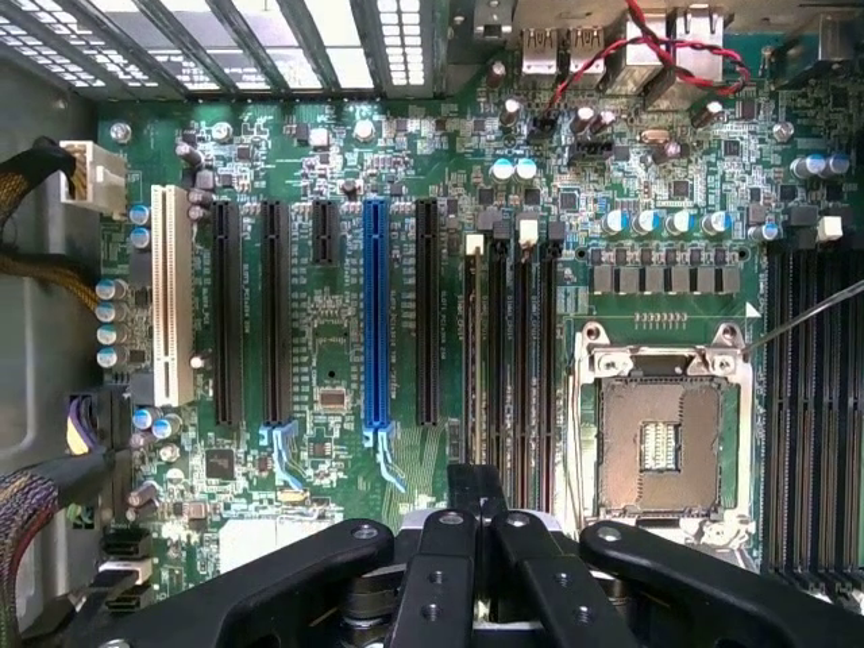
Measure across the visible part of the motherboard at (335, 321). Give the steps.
Actual size ≈ 27.3 cm
Edges: (100, 333), (769, 300)
Apparent size = √((769 − 100)² + (333 − 300)²) = 670 px
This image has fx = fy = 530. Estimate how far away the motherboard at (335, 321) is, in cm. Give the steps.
Depth = focal length × actual size ÷ apparent size = 530 × 27.3 ÷ 670 = 21.6 cm
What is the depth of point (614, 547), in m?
0.100
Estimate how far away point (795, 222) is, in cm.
21.1
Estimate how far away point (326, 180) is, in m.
0.218
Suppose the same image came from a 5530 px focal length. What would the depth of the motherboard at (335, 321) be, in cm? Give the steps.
Depth = focal length × actual size ÷ apparent size = 5530 × 27.3 ÷ 670 = 225.3 cm
